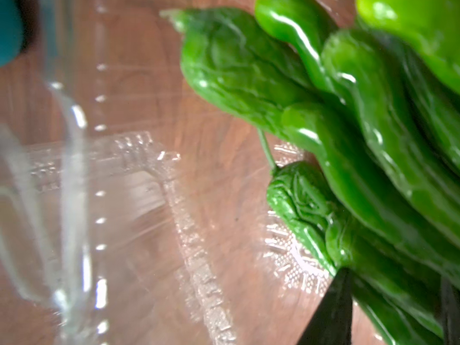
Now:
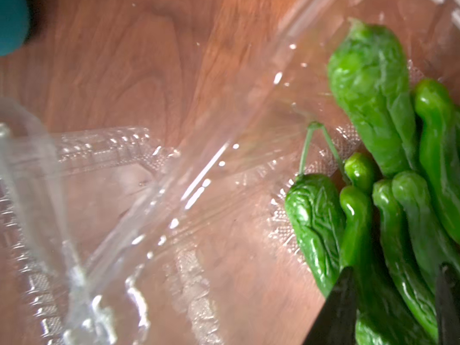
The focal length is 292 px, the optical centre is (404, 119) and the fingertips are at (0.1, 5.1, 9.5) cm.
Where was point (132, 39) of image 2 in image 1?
[117, 35]
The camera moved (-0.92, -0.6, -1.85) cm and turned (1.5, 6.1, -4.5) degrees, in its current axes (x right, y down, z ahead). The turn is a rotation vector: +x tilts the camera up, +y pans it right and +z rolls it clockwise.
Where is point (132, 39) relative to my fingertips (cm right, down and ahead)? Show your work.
Match in image 1: (117, 35)
Lens distortion: small
Without the rotation = (117, 35) rotated by (-1.5, -6.1, 4.5) degrees = (60, 8)
Parallax in x = 60 - 132 = -72 px
Pixels from centre = 60 - 404 = -344 px
Depth = (focal length * move right - pixels from centre * move ahead) / parallax = (292 * (-0.92) - (-344) * (-1.85)) / (-72) = (-268.64 - 636.4) / (-72) = -905.04 / (-72) = 12.6 cm
Right of the camera ≈ -11.8 cm
Down from the camera ≈ -3.2 cm
From the fingertips = (right, down, depth) - fingertips = (-11.8, -3.2, 12.6) - (0.1, 5.1, 9.5) = (-11.9, -8.3, 3.1) cm
Between the fingers? no
